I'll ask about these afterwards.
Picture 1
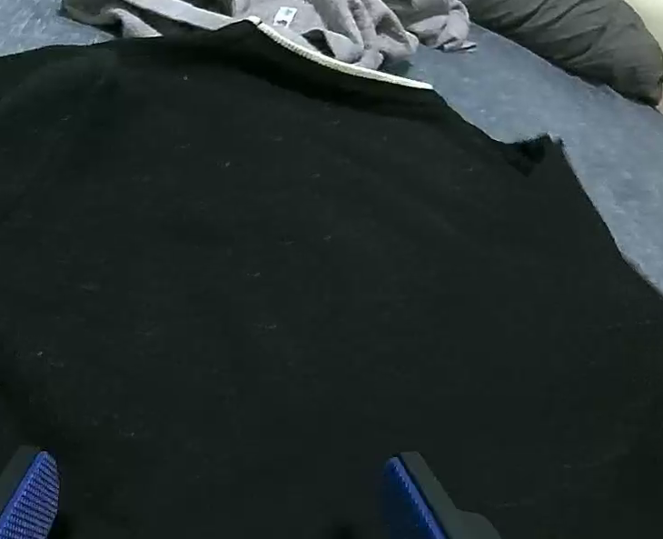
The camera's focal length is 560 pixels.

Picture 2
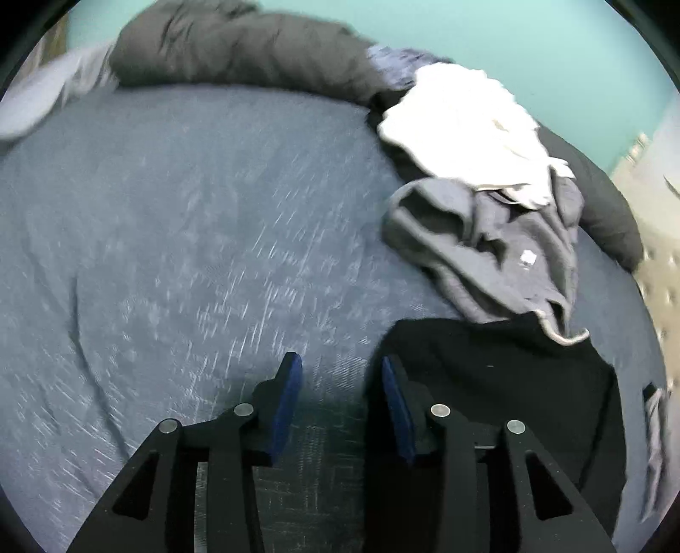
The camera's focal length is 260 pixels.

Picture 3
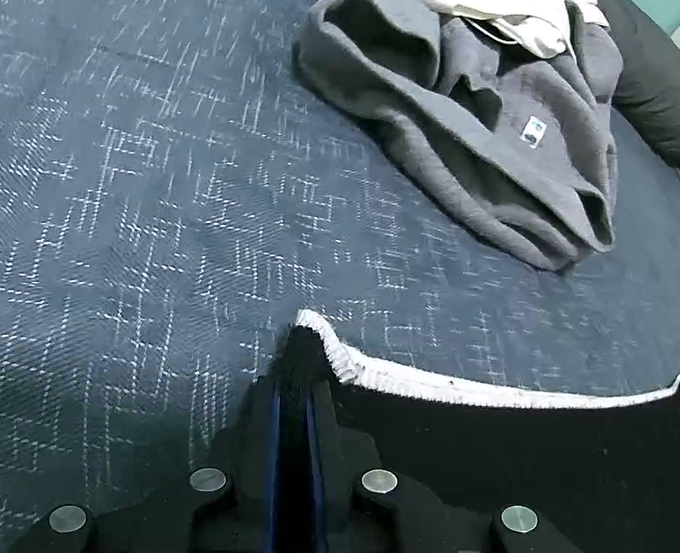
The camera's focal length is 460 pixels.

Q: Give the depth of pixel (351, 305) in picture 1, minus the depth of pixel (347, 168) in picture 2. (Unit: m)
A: -0.036 meters
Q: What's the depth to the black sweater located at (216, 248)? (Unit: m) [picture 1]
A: 0.218 meters
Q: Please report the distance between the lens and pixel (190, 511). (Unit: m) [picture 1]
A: 0.142 meters
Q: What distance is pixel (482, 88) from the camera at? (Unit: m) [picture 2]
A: 0.354 meters
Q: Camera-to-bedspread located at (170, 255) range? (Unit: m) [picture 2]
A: 0.151 meters
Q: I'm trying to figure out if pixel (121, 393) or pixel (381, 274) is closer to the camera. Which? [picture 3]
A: Pixel (121, 393)
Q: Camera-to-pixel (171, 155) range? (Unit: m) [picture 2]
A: 0.209 meters
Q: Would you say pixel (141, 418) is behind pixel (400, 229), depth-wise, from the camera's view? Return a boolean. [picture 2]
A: False
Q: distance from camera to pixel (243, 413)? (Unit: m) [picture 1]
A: 0.171 meters
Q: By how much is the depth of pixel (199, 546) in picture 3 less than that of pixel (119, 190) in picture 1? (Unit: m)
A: 0.153 meters
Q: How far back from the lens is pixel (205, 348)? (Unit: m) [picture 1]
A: 0.181 meters
